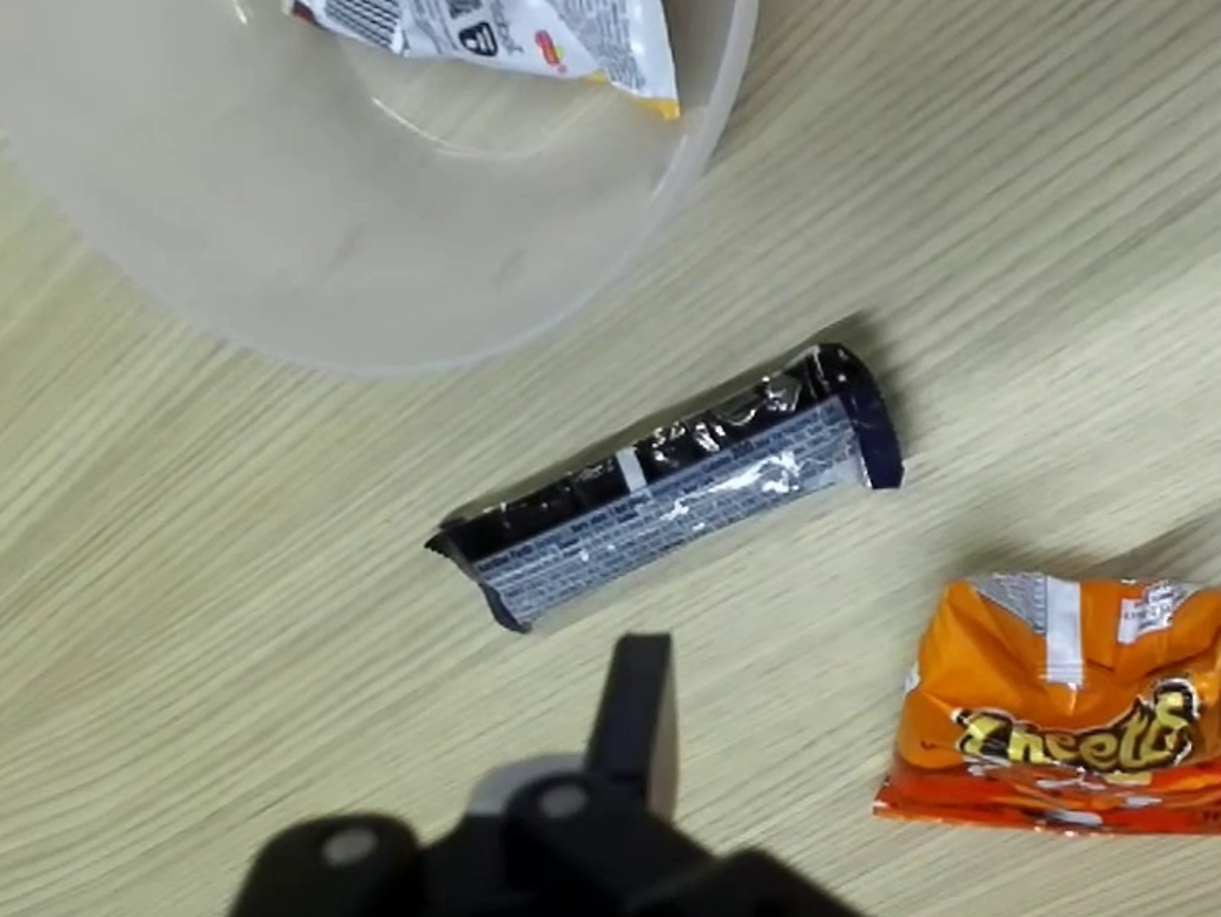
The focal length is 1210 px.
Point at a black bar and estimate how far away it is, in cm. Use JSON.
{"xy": [679, 484], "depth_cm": 36.3}
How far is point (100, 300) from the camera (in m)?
0.410
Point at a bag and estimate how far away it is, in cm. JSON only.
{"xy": [1076, 712], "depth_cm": 33.7}
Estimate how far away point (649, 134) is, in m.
0.345
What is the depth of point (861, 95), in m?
0.334
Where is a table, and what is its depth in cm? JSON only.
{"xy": [68, 702], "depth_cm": 47.6}
